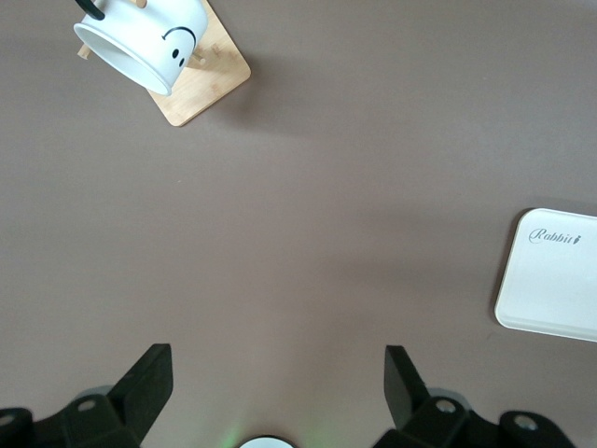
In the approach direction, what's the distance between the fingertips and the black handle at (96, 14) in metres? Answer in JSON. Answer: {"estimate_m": 0.155}
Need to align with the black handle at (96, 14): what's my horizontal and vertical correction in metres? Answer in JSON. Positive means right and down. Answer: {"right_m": -0.161, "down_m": -0.227}
